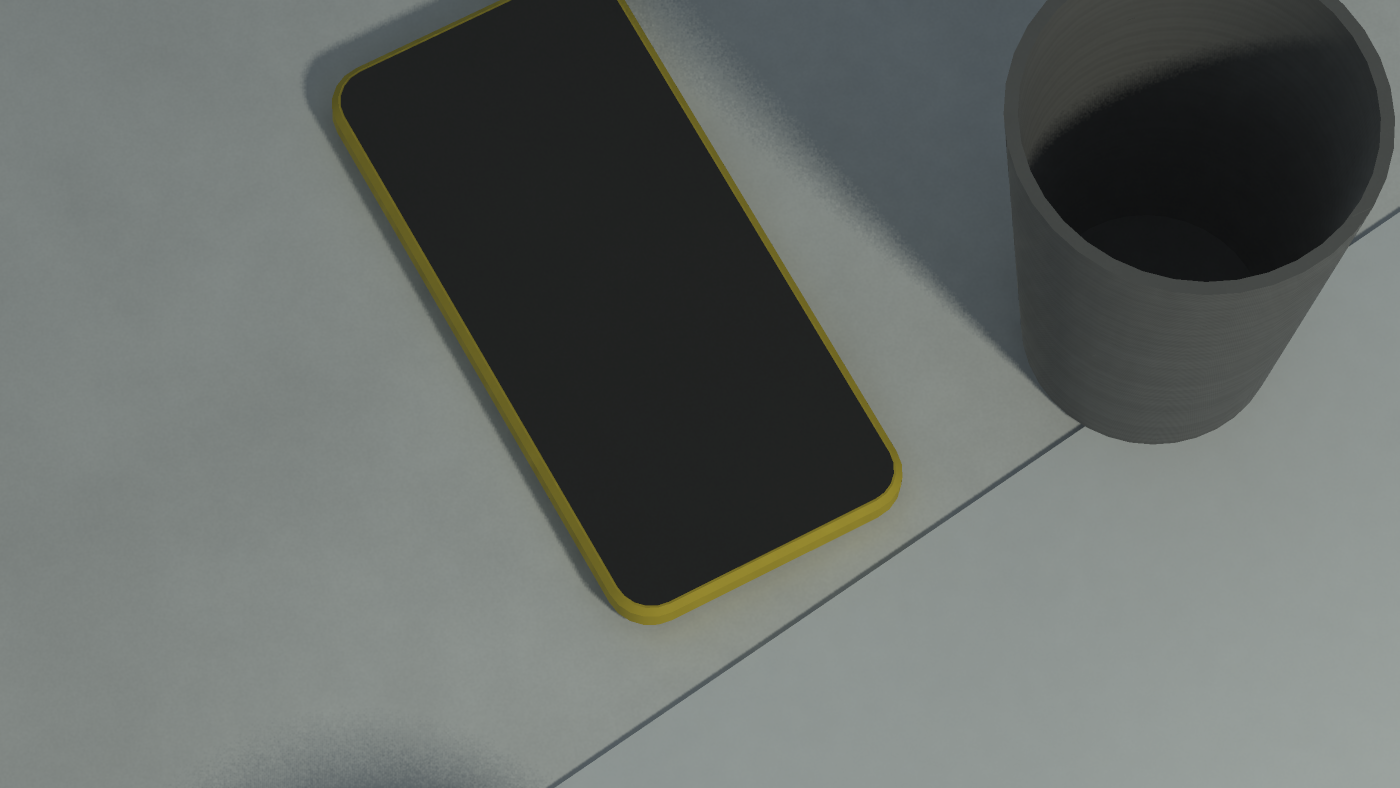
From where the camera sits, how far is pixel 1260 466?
1.439 m

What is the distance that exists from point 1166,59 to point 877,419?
105 mm

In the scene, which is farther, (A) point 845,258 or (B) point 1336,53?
(A) point 845,258

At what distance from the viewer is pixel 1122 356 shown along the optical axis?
1.384m

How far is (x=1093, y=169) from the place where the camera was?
1434 mm

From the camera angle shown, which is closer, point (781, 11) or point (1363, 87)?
point (1363, 87)

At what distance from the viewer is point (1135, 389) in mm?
1403

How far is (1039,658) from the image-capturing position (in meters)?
1.419

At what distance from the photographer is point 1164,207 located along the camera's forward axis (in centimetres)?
145.5

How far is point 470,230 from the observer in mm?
1448

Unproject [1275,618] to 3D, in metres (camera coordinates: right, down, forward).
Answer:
(0.127, 0.050, 1.425)

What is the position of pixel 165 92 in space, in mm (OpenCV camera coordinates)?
(-122, -69, 1468)

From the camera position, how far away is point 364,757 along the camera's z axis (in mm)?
1406

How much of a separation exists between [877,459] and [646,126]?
0.315 ft

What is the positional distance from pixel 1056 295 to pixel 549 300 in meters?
0.128

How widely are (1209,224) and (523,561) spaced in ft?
0.570
